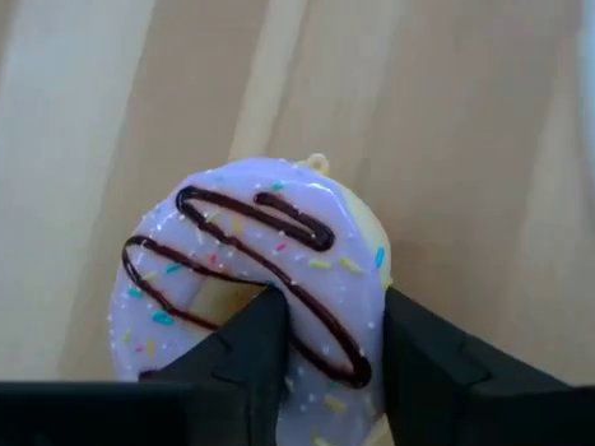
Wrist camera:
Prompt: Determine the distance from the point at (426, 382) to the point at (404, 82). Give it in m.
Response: About 0.092 meters

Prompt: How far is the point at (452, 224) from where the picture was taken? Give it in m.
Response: About 0.120 meters

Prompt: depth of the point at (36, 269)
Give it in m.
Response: About 0.156 meters

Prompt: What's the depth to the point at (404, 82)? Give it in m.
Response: About 0.129 meters

